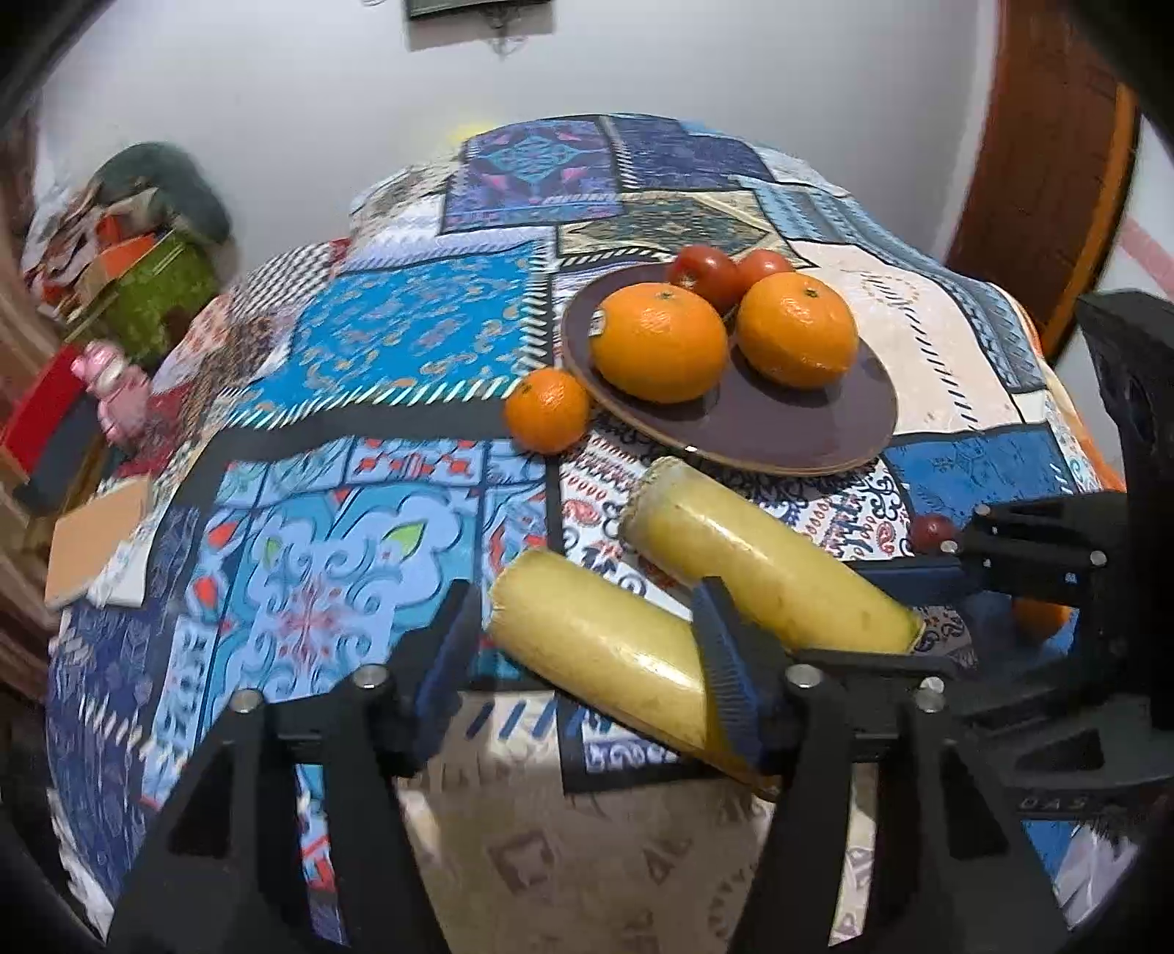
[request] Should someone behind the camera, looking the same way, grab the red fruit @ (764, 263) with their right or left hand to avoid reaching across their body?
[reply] Right.
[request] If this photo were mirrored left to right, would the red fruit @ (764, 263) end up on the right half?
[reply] No.
